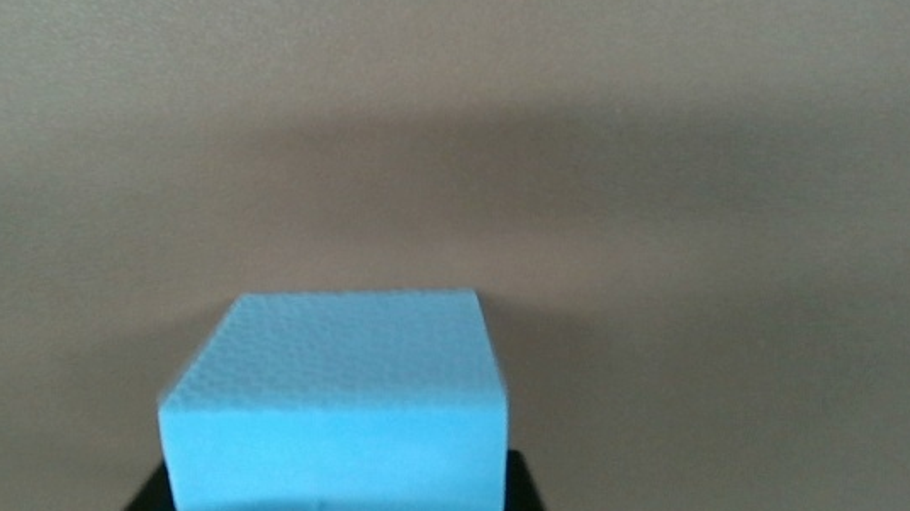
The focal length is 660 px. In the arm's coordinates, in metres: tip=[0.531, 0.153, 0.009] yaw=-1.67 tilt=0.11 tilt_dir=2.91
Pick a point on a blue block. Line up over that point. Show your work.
Blue block: at (337, 415)
Going straight down, the gripper lands at: (351, 477)
Error right in the picture ≈ 0.001 m
Error up in the picture ≈ 0.038 m
Picture right, in the arm's axes = (cos(yaw), sin(yaw)) = (cos(-1.67), sin(-1.67)) = (-0.099, -0.995)
Picture up, in the arm's axes = (-sin(yaw), cos(yaw)) = (0.995, -0.099)
Move = error right * picture right + error up * picture up = 0.001 * (-0.099, -0.995) + 0.038 * (0.995, -0.099) = (0.038, -0.005) m
Target = tip + move = (0.531, 0.153) + (0.038, -0.005) = (0.569, 0.148) m
Length of the move = sqrt(0.038^2 + (-0.005)^2) = 0.038 m
Lined up already (within 0.02 m)? 0.038 >= 0.02, so no
